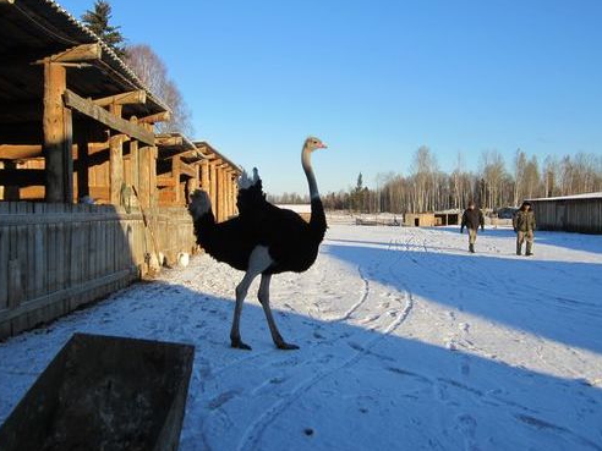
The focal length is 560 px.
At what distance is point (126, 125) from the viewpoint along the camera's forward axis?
475 inches

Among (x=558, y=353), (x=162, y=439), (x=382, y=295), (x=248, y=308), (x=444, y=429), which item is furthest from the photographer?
(x=382, y=295)

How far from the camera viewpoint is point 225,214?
31.4m

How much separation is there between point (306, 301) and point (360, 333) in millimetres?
2699

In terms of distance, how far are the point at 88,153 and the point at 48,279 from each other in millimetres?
7687

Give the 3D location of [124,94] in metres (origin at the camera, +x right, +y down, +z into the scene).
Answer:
(-3.85, -2.85, 12.02)

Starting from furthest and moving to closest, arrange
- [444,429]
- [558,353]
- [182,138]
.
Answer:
[182,138] > [558,353] > [444,429]

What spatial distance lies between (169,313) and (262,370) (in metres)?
3.46

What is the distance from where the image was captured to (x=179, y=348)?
291cm

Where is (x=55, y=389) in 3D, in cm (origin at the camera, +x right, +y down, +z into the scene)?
(-125, 83, 282)

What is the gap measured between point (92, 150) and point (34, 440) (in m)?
13.4

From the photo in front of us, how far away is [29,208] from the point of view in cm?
740

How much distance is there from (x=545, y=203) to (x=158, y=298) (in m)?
37.9

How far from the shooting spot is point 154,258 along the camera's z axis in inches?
543

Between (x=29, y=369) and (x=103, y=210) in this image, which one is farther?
(x=103, y=210)

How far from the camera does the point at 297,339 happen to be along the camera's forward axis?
693 cm

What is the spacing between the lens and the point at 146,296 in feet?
34.0

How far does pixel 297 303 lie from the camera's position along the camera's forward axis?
9.66 m

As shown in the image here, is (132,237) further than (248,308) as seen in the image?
Yes

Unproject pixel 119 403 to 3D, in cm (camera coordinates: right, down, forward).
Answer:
(-91, 89, 278)

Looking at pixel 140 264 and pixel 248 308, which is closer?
pixel 248 308

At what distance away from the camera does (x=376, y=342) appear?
6790mm

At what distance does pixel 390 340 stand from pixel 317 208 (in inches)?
77.5
